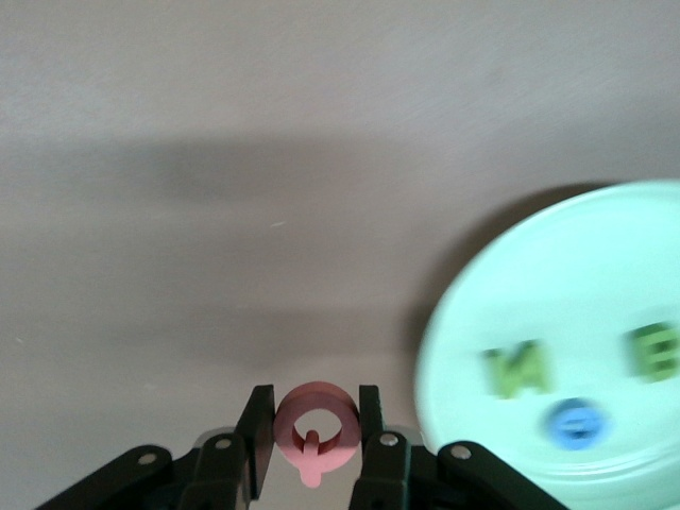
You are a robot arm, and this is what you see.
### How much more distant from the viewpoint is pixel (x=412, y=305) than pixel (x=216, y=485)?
13.5 cm

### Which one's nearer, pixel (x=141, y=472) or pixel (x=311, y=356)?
pixel (x=141, y=472)

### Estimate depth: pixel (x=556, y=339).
22.6 cm

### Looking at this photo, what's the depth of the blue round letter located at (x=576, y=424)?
23.7 cm

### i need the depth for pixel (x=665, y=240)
20.6 cm

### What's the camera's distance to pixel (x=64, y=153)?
21.1 cm

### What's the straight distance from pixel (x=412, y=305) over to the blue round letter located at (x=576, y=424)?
12.1 cm

